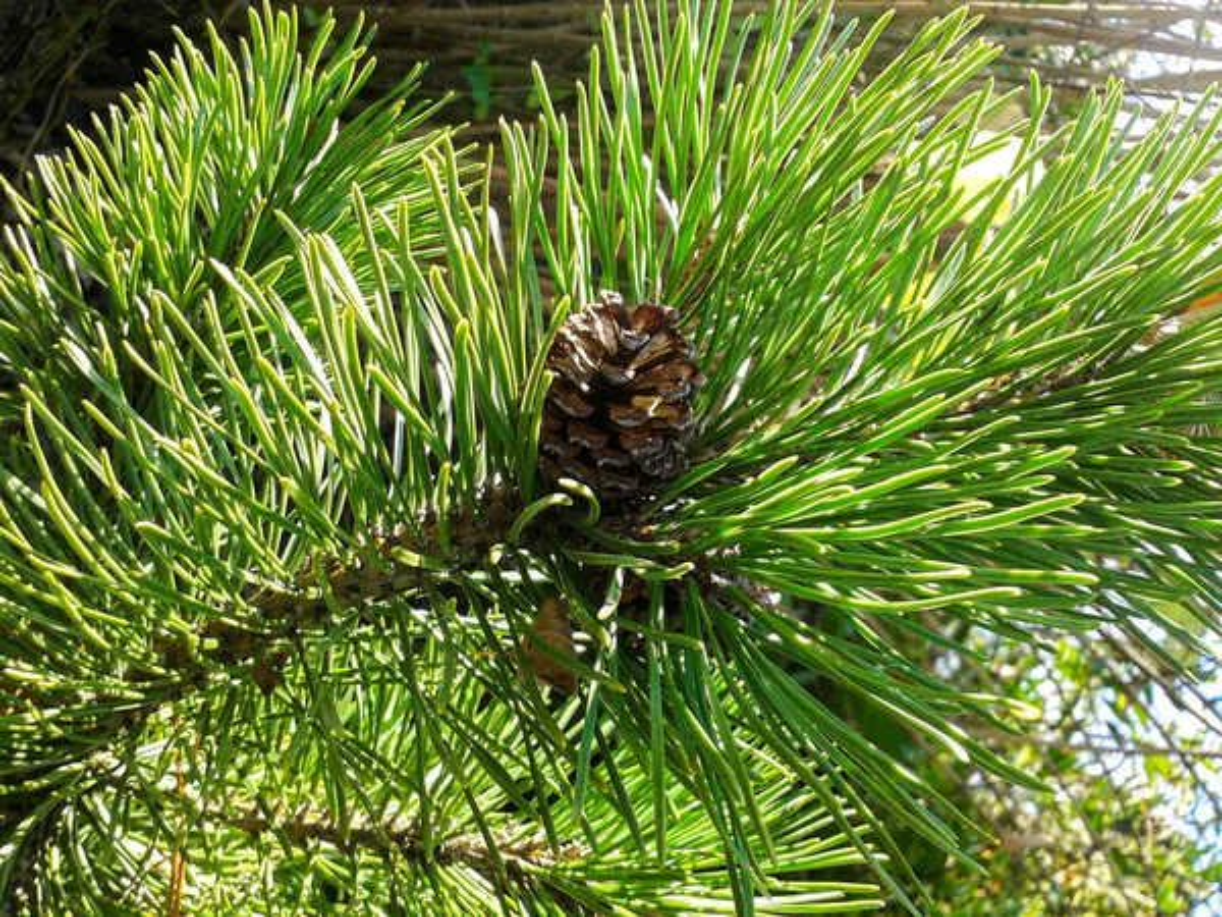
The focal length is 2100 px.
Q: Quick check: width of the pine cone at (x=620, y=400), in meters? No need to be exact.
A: About 0.04 m across.
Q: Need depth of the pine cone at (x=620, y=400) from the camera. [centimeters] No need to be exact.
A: Roughly 55 cm.
